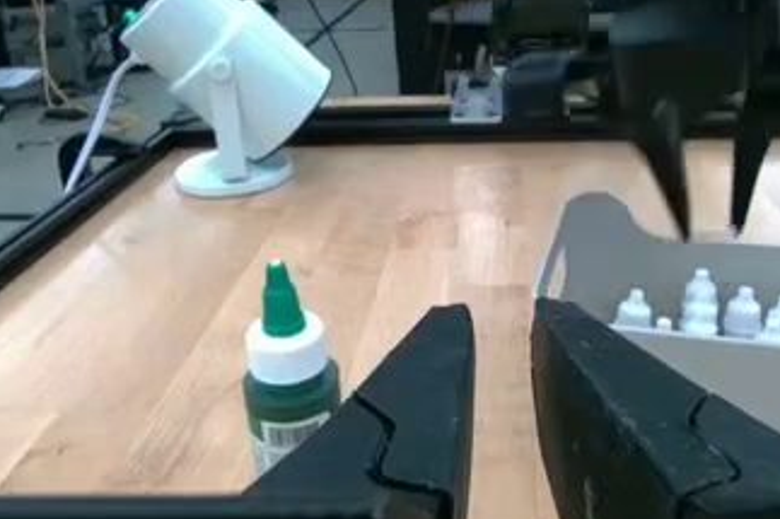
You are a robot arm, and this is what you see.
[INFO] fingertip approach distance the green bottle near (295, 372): 5 in.
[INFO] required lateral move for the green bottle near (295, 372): Left.
